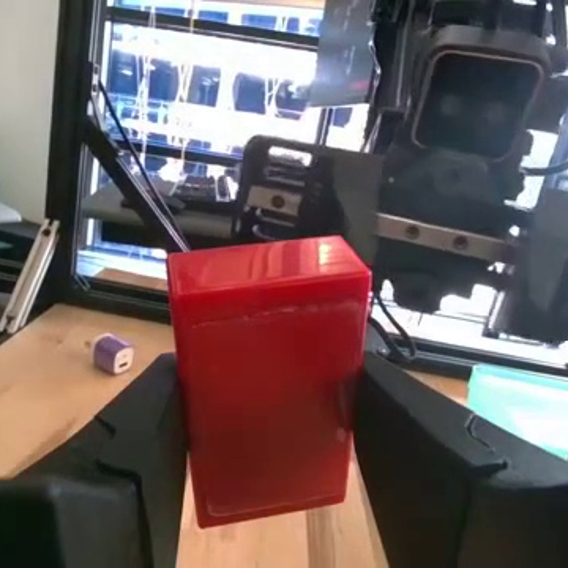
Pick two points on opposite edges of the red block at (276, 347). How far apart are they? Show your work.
Physical size ≈ 5.5 cm
Edge pixels: (265, 243), (294, 510)
Size in pixels = √((294 − 265)² + (510 − 243)²) = 269 px
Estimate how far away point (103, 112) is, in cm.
62.3
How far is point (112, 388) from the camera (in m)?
0.48
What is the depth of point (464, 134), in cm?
22.5
